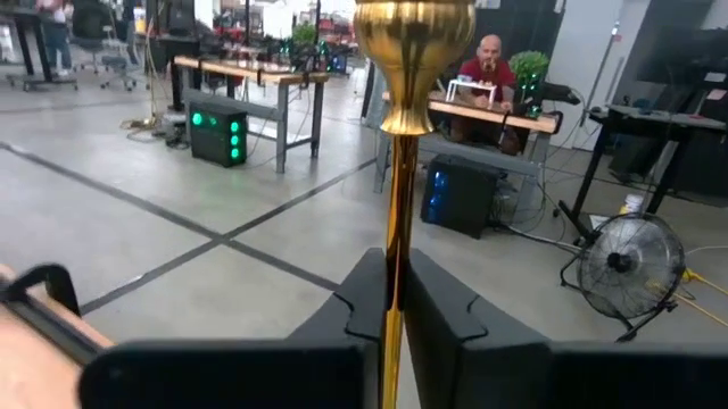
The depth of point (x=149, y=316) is 1.6 meters.
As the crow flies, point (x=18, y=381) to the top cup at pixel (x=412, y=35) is 0.5 meters.
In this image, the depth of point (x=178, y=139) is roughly 3.7 meters.
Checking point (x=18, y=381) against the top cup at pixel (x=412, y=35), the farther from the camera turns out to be point (x=18, y=381).
